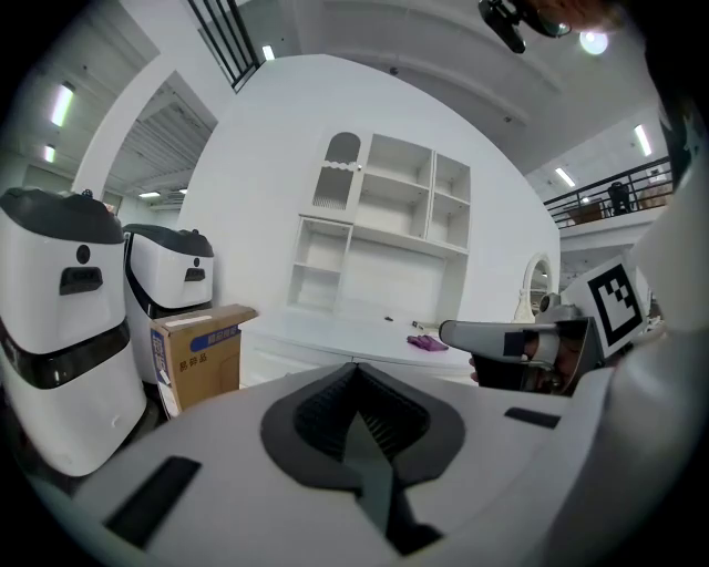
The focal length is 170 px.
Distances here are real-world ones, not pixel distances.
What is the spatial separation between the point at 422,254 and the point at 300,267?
0.803 m

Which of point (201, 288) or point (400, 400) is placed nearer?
point (400, 400)

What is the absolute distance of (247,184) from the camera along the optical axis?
3.418ft

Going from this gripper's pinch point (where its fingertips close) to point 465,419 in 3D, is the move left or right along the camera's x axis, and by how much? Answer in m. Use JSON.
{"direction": "right", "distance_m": 0.032}

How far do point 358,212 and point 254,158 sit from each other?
97.1 cm

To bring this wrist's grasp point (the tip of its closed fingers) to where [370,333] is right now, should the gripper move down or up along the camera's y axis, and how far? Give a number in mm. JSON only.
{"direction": "down", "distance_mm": 171}

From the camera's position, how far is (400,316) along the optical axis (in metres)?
1.090

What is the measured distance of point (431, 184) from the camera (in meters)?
0.840

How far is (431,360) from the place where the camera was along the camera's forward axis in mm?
522

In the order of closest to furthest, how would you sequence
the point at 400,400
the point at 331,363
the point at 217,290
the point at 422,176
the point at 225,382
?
the point at 400,400, the point at 331,363, the point at 225,382, the point at 422,176, the point at 217,290

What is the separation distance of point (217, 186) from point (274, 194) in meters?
0.576

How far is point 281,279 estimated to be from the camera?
1061 millimetres

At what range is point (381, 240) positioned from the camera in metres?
1.034

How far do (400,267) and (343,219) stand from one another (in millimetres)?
500

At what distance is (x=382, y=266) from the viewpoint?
108.6cm

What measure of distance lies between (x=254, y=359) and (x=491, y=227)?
174.1 centimetres

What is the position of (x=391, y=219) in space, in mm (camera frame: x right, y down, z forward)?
(253, -427, 1075)

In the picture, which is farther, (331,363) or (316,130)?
(316,130)

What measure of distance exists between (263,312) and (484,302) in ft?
5.415

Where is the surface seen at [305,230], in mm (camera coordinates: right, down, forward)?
(-277, -296, 907)

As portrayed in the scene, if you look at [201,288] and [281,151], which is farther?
[281,151]

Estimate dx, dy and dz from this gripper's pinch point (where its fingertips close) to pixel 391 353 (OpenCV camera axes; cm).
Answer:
(11.8, 18.5, 42.0)

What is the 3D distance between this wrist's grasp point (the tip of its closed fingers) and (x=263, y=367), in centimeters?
54.9

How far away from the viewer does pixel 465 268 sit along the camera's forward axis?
866mm

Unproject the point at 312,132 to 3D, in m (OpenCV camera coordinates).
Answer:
(-0.323, -1.189, 1.036)

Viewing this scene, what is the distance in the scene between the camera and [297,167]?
104.4 cm

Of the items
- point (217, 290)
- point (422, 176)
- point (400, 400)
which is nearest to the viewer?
point (400, 400)
